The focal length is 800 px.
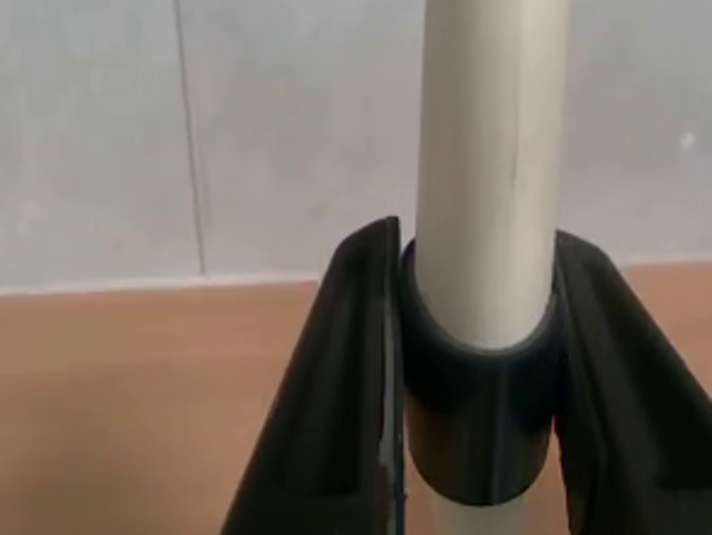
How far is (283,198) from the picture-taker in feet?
2.183

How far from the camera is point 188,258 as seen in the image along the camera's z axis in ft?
2.257

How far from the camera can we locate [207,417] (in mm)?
555

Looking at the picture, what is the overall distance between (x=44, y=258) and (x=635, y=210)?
520mm

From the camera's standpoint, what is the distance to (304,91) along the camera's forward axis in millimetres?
610

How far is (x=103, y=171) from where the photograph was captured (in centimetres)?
62.4

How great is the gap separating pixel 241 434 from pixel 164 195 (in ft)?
0.704

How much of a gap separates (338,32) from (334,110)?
6.4cm

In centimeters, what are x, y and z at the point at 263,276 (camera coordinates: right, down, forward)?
(-8.0, 0.7, 69.7)

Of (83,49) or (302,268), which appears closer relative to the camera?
(83,49)

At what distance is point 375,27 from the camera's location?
1.926 ft

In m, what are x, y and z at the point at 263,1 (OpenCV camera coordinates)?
(-0.064, -0.188, 0.563)

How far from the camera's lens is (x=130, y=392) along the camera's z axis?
566mm

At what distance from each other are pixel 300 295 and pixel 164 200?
0.444ft

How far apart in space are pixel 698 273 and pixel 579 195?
0.509 feet

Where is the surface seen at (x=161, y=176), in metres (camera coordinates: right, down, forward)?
(-0.153, -0.072, 0.635)

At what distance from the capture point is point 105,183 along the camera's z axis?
2.074ft

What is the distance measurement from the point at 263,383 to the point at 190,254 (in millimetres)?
154

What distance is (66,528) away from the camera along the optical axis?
475mm
